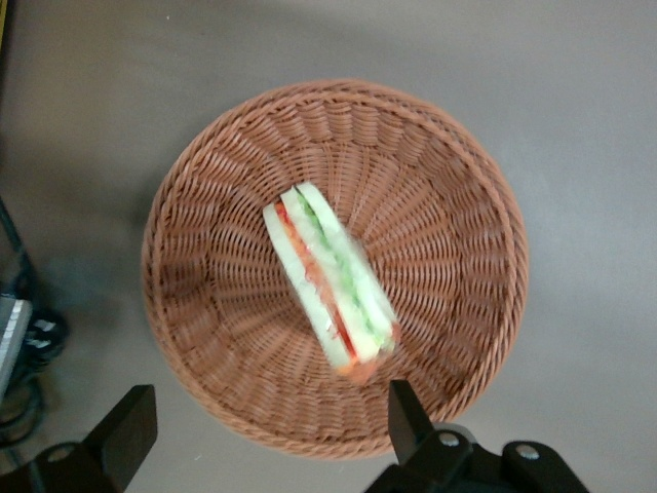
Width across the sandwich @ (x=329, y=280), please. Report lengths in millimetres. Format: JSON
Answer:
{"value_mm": 50}
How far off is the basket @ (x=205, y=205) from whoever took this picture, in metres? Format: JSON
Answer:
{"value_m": 0.328}
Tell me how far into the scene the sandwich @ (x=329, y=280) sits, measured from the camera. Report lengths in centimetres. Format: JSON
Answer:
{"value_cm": 25.6}
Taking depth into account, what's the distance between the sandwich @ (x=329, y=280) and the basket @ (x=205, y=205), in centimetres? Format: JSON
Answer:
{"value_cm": 13.7}
